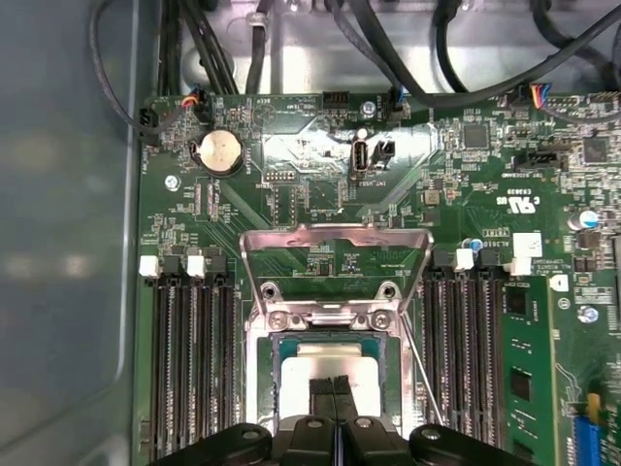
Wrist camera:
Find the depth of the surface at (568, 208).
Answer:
Around 18.2 centimetres.
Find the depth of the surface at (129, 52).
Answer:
Around 17.9 centimetres.
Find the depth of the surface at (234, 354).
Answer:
Around 17.6 centimetres.
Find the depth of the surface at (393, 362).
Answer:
Around 17.3 centimetres.
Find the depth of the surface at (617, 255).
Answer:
Around 17.8 centimetres.
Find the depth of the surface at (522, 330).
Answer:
Around 15.8 centimetres.
